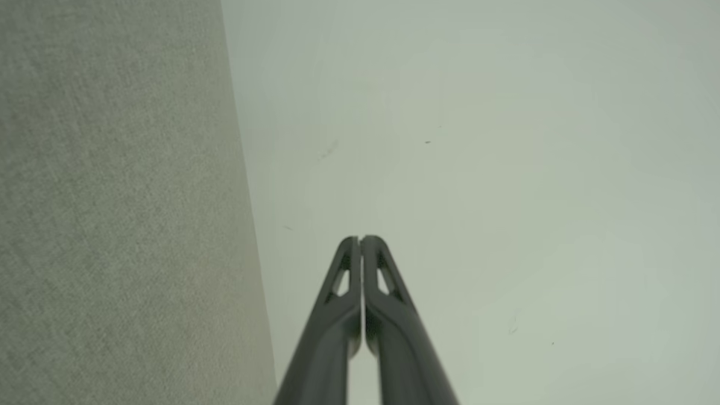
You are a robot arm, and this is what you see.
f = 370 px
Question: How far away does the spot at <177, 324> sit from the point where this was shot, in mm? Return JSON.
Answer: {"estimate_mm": 218}

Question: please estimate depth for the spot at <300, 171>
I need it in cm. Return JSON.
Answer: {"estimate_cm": 65}

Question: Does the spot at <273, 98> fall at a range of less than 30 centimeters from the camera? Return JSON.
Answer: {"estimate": false}

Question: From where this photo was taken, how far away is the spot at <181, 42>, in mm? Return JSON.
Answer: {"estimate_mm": 221}

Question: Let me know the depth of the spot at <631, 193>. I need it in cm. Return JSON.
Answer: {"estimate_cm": 67}

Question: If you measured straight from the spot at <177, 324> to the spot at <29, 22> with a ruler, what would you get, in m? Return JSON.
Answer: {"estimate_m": 0.17}

